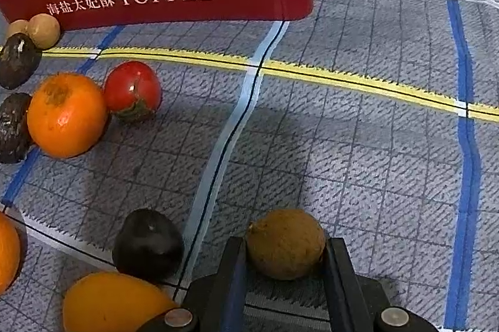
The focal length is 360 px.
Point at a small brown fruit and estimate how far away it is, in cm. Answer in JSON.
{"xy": [284, 241], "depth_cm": 11.2}
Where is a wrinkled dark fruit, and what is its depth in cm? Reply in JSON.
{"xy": [6, 140], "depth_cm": 13.8}
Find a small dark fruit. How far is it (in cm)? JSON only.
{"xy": [150, 246], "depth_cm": 11.6}
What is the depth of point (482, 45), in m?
0.19
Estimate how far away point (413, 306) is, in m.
0.12
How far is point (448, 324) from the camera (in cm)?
11.4
